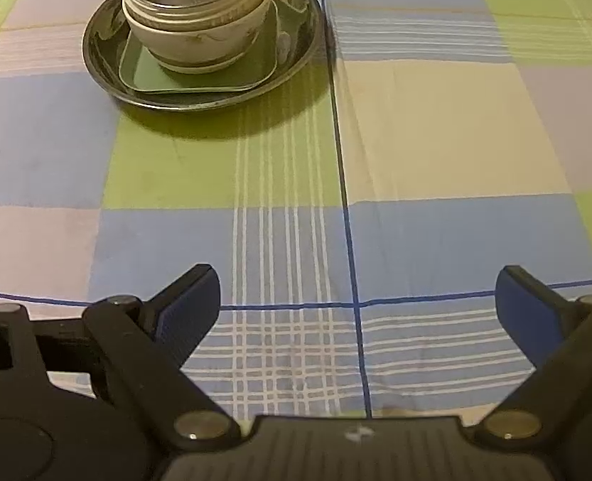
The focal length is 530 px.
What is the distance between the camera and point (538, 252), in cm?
Point (538, 252) sits about 33.4 cm away.
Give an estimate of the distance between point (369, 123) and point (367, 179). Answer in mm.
I get 52 mm.
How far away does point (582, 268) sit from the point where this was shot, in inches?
Its depth is about 12.8 in.
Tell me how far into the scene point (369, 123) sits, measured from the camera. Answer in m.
0.396 m from the camera.
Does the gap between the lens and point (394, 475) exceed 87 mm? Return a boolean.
false
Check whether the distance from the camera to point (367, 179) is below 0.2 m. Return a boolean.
false
